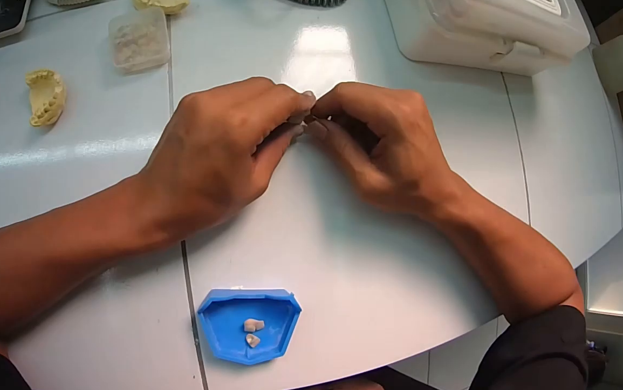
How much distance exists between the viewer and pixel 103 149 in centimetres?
23.9

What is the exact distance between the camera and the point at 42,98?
0.706 ft

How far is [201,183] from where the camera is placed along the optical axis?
191mm

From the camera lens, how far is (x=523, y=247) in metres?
0.275

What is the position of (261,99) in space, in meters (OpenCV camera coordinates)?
(-0.030, -0.059, 0.197)

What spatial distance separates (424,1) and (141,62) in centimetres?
26.4

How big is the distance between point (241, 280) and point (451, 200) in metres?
0.185

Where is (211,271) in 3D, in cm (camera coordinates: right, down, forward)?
(-8.1, 6.5, 26.3)

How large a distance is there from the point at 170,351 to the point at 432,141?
0.276 m

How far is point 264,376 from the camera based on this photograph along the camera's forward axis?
10.70 inches

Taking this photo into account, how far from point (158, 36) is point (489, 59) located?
0.350m

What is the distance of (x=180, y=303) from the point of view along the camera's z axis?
0.254 metres

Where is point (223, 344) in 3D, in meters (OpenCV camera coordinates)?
(-0.069, 0.128, 0.255)

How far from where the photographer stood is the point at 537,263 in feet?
0.903

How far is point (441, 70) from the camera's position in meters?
0.344

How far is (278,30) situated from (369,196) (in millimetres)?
179

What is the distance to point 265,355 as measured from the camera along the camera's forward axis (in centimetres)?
25.6
